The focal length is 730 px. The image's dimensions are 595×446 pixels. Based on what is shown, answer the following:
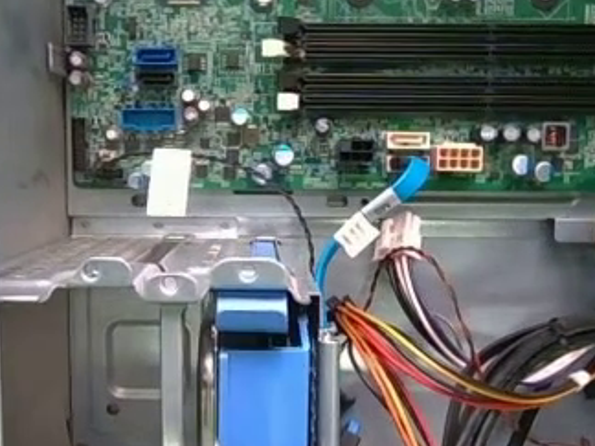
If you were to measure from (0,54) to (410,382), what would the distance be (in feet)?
0.70

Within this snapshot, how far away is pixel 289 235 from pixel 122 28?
112 mm

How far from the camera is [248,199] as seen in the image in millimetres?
312

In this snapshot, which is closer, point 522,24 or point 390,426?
point 522,24

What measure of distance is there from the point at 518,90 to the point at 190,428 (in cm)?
20.1

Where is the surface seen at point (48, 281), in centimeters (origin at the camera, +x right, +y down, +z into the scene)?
(-6.0, 1.4, 17.0)

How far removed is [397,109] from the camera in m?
0.30

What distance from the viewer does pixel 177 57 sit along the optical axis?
29.3 cm

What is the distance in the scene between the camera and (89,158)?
0.982ft

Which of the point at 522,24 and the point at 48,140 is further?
the point at 522,24

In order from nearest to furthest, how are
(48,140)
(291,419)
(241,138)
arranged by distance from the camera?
1. (291,419)
2. (48,140)
3. (241,138)

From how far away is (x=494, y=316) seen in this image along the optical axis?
1.071 ft

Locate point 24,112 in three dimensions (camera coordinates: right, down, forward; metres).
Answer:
(-0.097, -0.039, 0.253)

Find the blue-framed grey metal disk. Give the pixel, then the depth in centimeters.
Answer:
[261,388], 16.9 centimeters

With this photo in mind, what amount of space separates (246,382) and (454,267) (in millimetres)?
175

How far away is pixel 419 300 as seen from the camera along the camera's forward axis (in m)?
0.30

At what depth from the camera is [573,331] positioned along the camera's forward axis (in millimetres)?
271

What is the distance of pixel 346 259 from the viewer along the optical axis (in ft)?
1.05
